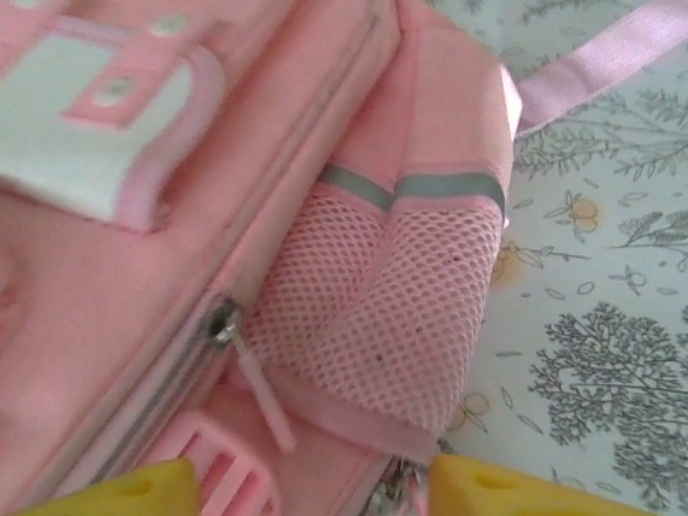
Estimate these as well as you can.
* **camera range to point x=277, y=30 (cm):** 19.8
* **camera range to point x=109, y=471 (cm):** 12.0
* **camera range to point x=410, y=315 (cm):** 16.2
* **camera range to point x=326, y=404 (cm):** 15.2
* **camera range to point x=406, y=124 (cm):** 20.3
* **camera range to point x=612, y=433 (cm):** 19.8
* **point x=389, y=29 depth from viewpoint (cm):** 21.8
